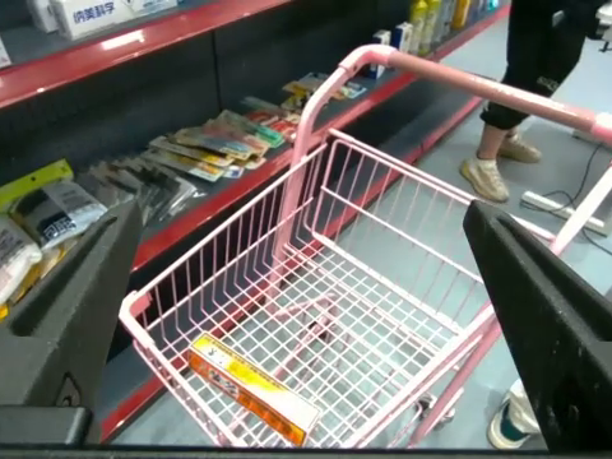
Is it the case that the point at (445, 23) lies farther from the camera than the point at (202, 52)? Yes.
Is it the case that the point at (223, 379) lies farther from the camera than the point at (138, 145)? No.
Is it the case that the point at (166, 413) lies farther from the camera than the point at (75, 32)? Yes.
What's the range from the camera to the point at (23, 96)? The depth is 56.0 cm.
